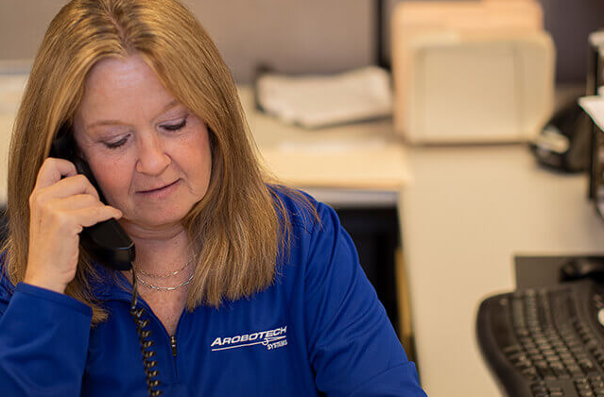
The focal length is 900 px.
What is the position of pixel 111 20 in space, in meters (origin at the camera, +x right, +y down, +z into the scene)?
(-0.21, -0.19, 0.99)

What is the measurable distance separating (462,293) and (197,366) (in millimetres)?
543

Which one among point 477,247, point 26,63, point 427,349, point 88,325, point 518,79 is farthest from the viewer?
point 26,63

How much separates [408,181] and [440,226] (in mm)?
164

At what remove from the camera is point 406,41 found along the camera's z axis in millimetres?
2065

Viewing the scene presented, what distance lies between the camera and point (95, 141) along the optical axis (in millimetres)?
1025

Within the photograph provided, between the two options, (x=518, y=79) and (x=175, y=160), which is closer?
(x=175, y=160)

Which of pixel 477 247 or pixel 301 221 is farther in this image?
pixel 477 247

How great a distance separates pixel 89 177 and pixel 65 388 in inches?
9.9

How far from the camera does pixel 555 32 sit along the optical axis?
2.33 meters

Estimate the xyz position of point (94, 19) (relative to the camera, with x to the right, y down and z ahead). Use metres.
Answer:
(-0.23, -0.20, 0.99)

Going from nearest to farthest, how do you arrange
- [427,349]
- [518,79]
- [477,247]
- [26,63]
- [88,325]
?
1. [88,325]
2. [427,349]
3. [477,247]
4. [518,79]
5. [26,63]

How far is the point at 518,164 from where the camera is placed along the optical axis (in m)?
1.94

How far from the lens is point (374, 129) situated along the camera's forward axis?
215 cm

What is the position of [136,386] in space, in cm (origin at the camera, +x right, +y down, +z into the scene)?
(-19, 21, 104)

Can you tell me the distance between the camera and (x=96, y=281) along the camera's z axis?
1055mm

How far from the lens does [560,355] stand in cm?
121

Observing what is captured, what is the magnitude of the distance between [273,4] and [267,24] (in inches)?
2.1

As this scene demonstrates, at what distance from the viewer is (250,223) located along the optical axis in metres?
1.09

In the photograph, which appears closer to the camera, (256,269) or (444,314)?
(256,269)

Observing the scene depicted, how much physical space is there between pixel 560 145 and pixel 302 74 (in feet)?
2.60

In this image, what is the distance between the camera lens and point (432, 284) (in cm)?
147

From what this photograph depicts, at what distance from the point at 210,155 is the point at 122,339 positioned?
0.24 metres
